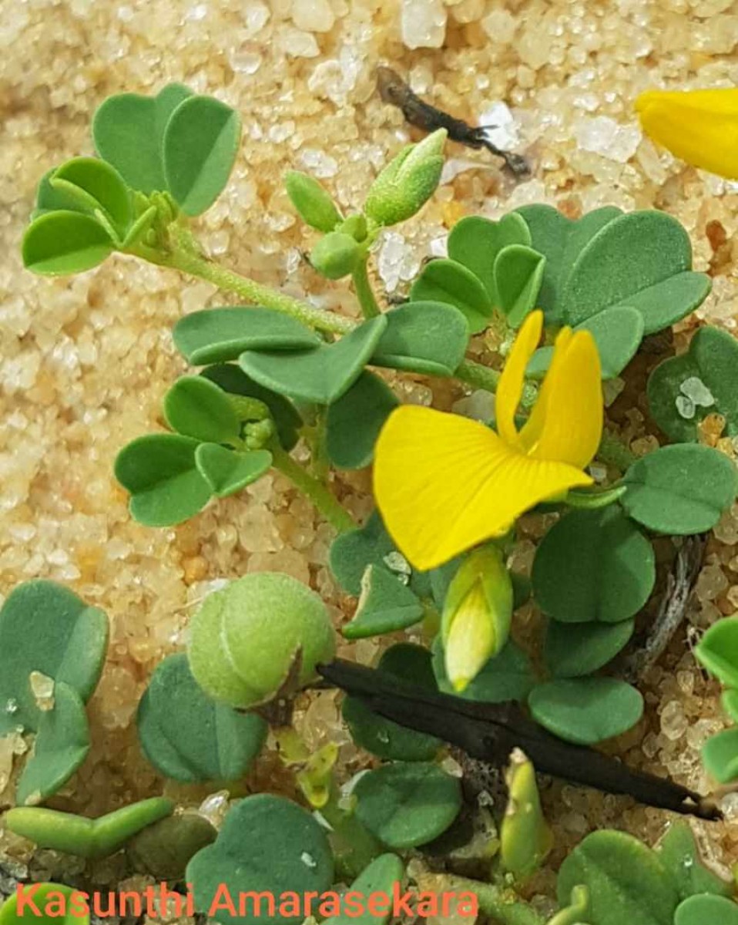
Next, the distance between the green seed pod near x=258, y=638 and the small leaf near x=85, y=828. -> 0.5 inches
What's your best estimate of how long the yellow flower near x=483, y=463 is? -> 0.4 inches
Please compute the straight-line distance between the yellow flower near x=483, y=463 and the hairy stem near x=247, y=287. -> 0.7 inches
